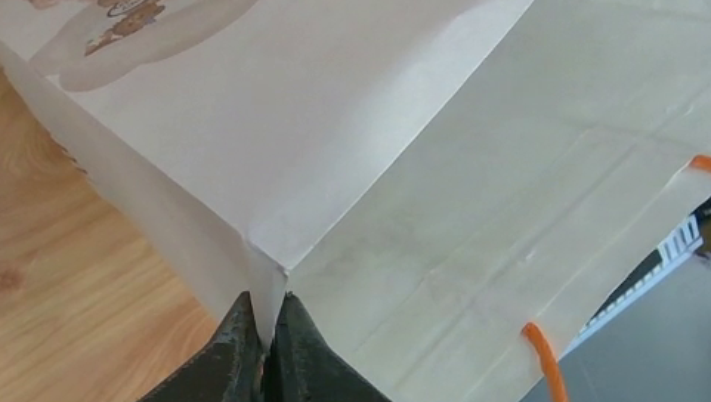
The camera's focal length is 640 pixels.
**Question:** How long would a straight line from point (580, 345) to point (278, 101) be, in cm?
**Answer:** 47.7 centimeters

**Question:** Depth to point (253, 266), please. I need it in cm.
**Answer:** 11.4 centimeters

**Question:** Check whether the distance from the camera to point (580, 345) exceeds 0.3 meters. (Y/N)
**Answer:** Y

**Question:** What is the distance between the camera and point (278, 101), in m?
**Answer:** 0.123 meters

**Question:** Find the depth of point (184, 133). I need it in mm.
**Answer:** 127 millimeters

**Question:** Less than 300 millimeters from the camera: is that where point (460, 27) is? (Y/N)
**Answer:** Y

